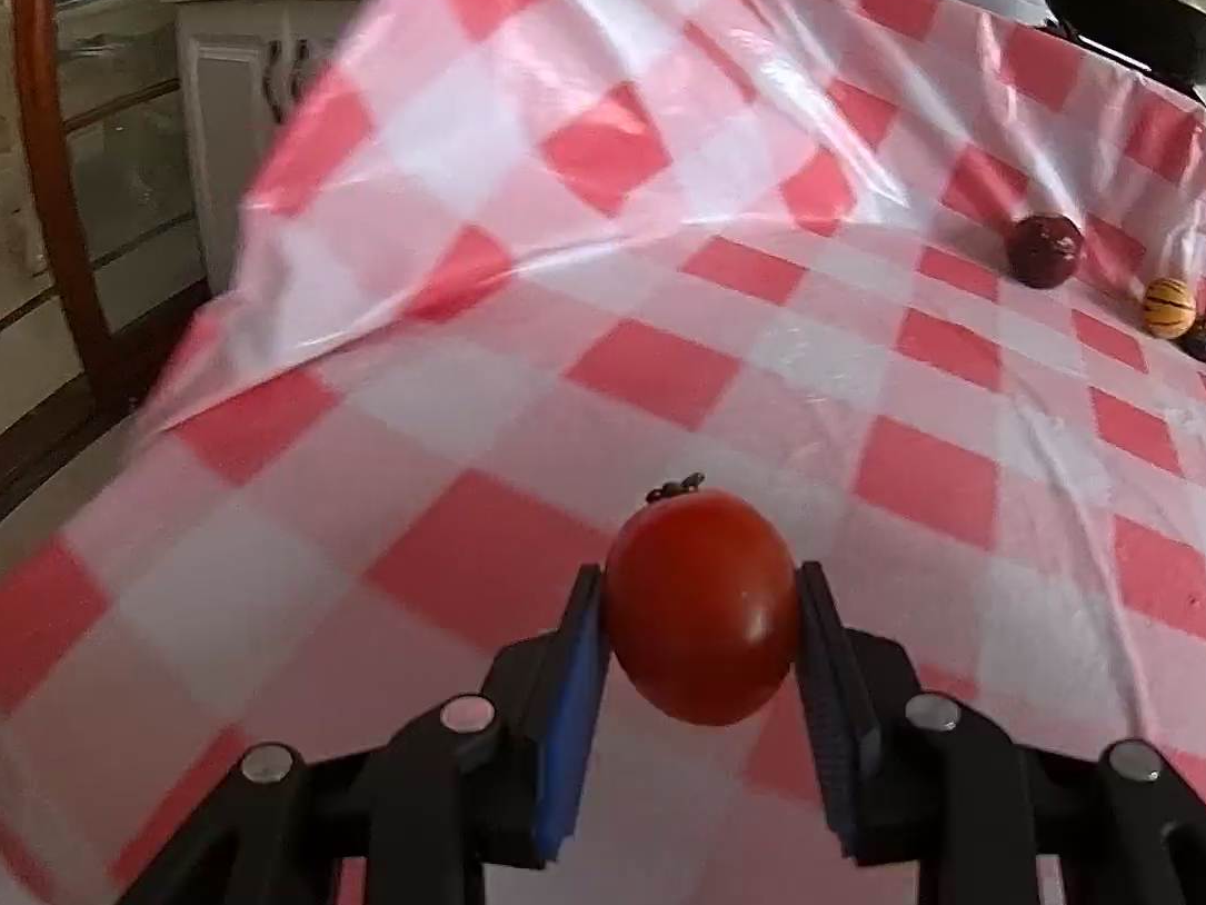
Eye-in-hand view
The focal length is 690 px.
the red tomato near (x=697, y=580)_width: 3.2 centimetres
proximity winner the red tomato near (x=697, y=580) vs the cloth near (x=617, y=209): The red tomato
